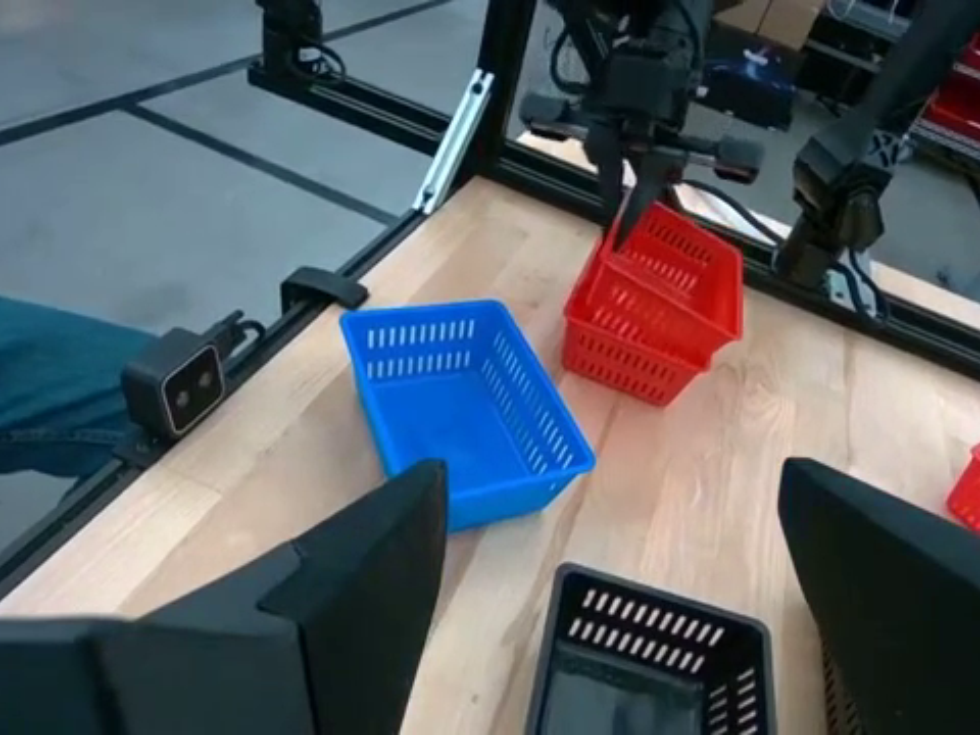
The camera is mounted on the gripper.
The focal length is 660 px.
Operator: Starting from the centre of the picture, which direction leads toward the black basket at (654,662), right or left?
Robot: right
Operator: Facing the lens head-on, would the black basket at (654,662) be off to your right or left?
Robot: left
